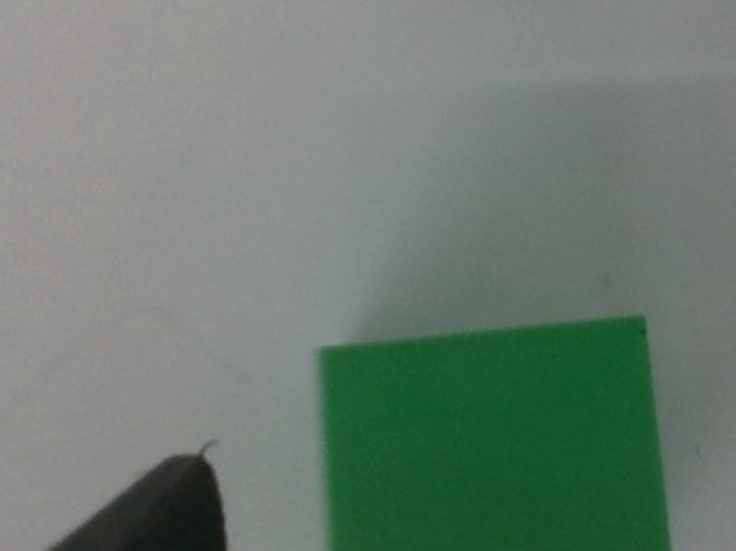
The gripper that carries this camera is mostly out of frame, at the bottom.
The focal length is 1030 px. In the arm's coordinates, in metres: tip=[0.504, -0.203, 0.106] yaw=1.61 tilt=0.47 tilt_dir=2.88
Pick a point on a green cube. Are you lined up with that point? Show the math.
Green cube: pixel (497, 506)
Going straight down, the gripper lands at: (506, 494)
Error right in the picture ≈ -0.002 m
Error up in the picture ≈ -0.001 m
Picture right, in the arm's axes = (cos(yaw), sin(yaw)) = (cos(1.61), sin(1.61)) = (-0.039, 0.999)
Picture up, in the arm's axes = (-sin(yaw), cos(yaw)) = (-0.999, -0.039)
Move = error right * picture right + error up * picture up = -0.002 * (-0.039, 0.999) + (-0.001) * (-0.999, -0.039) = (0.001, -0.002) m
Goal = tip + move = (0.504, -0.203) + (0.001, -0.002) = (0.505, -0.205) m
Length of the move = sqrt(0.001^2 + (-0.002)^2) = 0.002 m
Lined up (within 0.02 m)? 0.002 < 0.02, so yes
